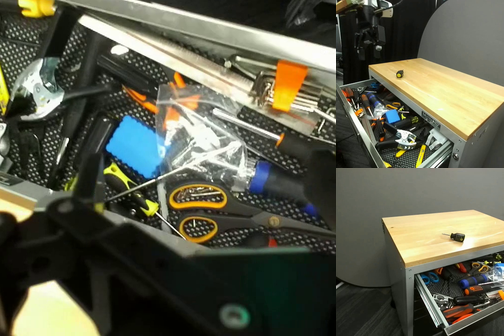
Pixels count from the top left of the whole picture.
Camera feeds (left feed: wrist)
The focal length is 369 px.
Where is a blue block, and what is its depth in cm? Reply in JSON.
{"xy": [136, 145], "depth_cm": 42.8}
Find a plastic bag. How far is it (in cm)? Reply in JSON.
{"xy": [204, 139], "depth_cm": 40.8}
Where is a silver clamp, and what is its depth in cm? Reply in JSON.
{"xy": [40, 90], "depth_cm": 43.8}
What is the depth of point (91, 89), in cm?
43.5
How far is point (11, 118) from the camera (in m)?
0.462
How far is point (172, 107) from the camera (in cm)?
41.4
